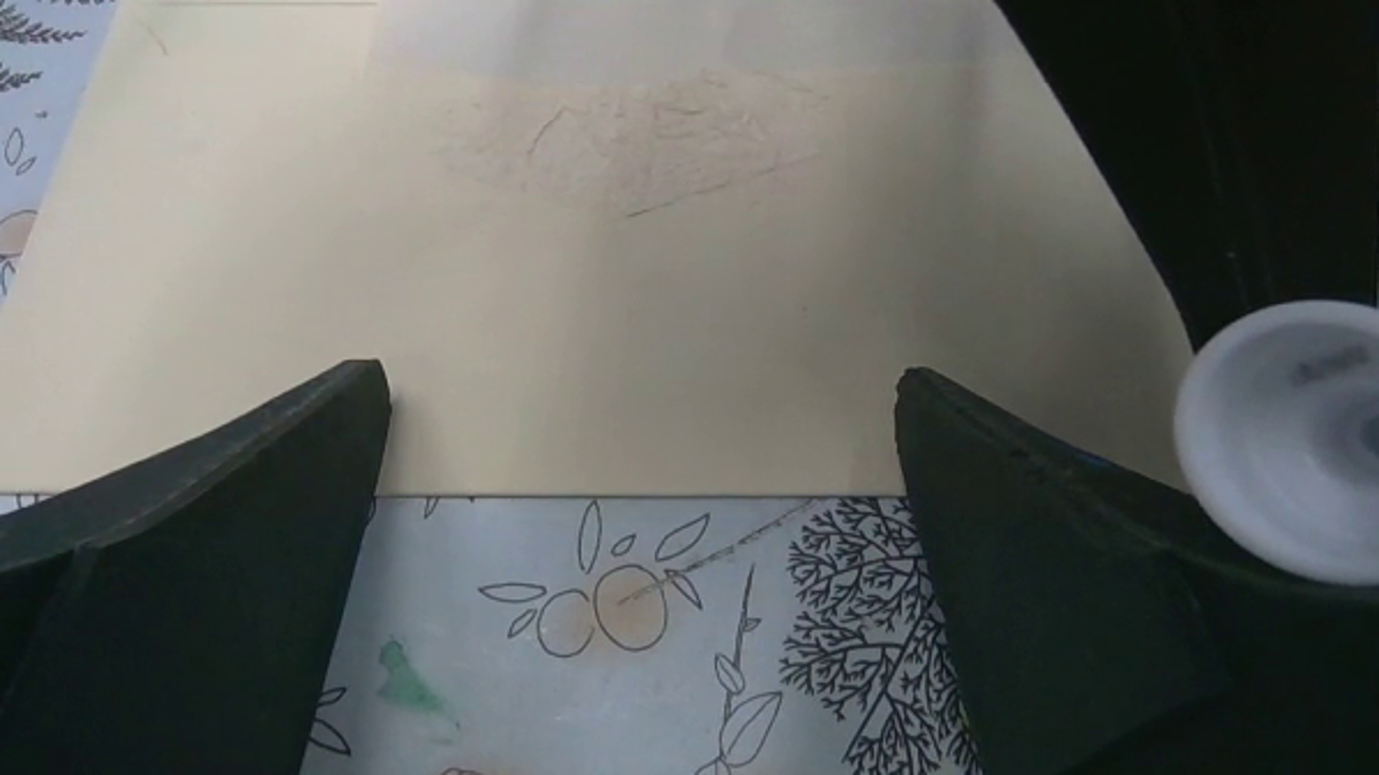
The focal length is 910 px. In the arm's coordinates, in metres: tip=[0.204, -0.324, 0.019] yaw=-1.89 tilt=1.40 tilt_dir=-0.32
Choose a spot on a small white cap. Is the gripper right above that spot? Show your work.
Small white cap: at (1292, 395)
Where the gripper would land: (638, 397)
Gap right in the image ≈ 0.052 m
Gap up in the image ≈ -0.032 m
Image right, in the arm's axes = (cos(yaw), sin(yaw)) = (cos(-1.89), sin(-1.89)) = (-0.314, -0.949)
Image up, in the arm's axes = (-sin(yaw), cos(yaw)) = (0.949, -0.314)
Move = gap right · image right + gap up · image up = 0.052 · (-0.314, -0.949) + (-0.032) · (0.949, -0.314) = (-0.047, -0.039) m
Target = tip + move = (0.204, -0.324) + (-0.047, -0.039) = (0.157, -0.363) m
Length of the move = √((-0.047)² + (-0.039)²) = 0.061 m
Lined up (within 0.02 m)? 0.061 ≥ 0.02, so no
